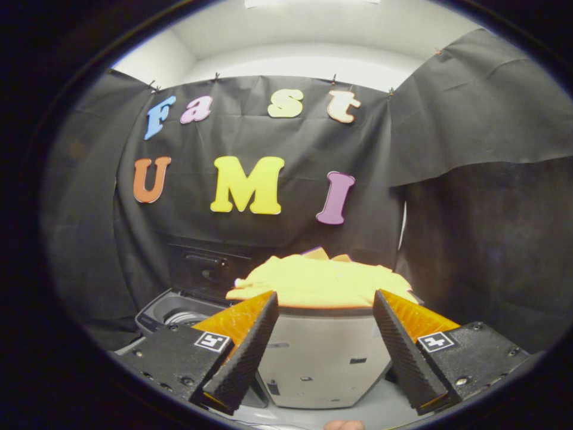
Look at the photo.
> Pixel (355, 214) is how far from the camera in centimetres?
89.7 cm
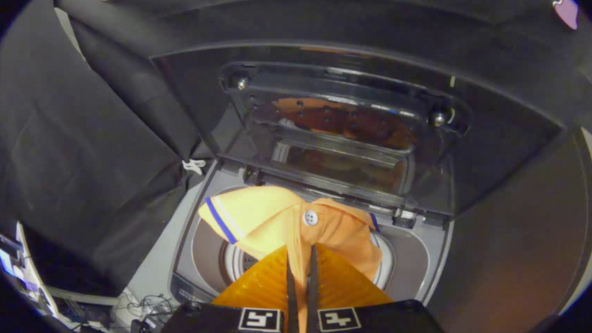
> Pixel (152, 217) is how far from the camera in centimetres?
101.3 cm
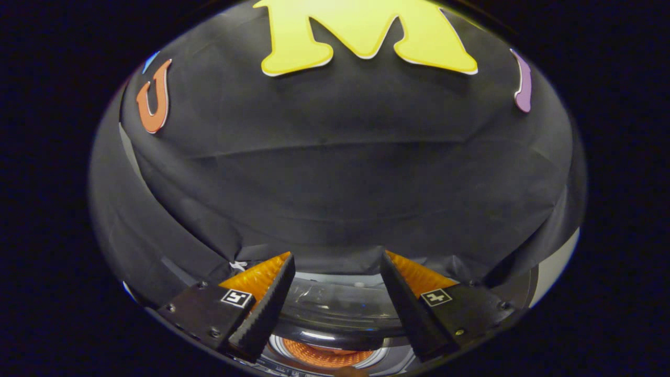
> The black cloth booth wall seen at (335, 183) is how far from the camera in centimetres?
37.9 cm
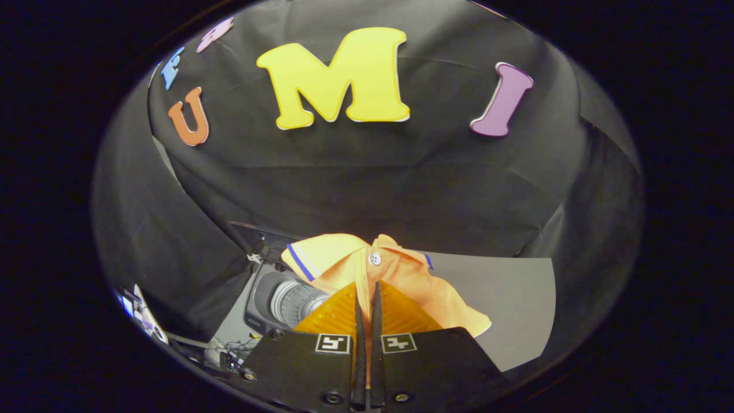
> The ribbed silver drum seen at (293, 300) is how far from the camera in centimetres?
54.2 cm
